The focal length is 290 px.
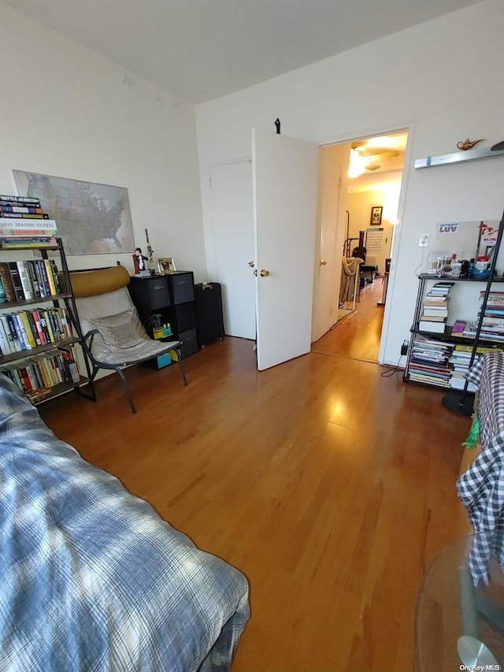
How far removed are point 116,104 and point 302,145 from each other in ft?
5.52

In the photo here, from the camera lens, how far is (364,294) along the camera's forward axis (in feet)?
21.9

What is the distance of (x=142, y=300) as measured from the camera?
2752mm

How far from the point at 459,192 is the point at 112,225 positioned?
2.91 meters

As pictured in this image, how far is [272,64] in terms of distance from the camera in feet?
8.24

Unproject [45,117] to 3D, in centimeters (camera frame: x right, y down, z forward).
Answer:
(-152, -161, 211)

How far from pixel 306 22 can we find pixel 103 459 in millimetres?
3274

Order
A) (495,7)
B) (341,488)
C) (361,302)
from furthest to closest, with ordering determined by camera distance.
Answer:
(361,302) > (495,7) > (341,488)

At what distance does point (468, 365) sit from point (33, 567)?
8.50 ft

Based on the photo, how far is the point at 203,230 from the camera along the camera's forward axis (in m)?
3.67

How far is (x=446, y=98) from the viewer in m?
2.10

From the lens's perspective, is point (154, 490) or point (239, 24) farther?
point (239, 24)

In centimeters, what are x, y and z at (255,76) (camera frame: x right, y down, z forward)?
(3, -244, 270)

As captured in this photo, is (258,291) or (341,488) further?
(258,291)

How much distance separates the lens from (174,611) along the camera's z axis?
1.84ft

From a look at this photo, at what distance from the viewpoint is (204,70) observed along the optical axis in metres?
2.59

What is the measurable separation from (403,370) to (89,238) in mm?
3090

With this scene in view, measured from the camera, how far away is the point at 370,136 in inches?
96.4

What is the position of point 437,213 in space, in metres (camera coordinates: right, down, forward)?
(1.48, -0.98, 2.29)

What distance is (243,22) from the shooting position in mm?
2043

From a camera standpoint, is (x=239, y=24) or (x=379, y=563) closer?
(x=379, y=563)

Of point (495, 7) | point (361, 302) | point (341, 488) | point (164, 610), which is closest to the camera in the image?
point (164, 610)

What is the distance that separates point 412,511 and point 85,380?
235cm
